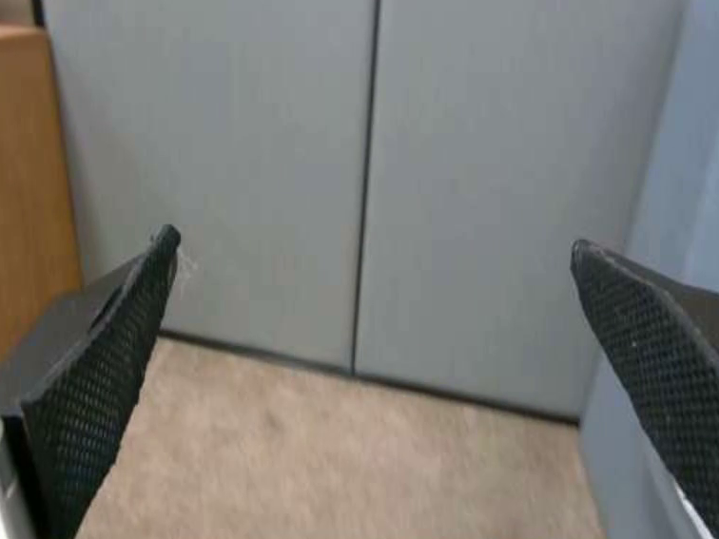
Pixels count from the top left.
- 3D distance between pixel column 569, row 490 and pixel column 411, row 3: 60 centimeters
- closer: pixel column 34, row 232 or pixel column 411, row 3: Pixel column 411, row 3
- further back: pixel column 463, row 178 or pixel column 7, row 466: Pixel column 463, row 178
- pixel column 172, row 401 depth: 79 centimeters
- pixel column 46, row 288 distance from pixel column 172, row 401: 28 centimeters
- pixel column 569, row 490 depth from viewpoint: 73 centimeters
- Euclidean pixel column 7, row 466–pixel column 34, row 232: 86 centimeters
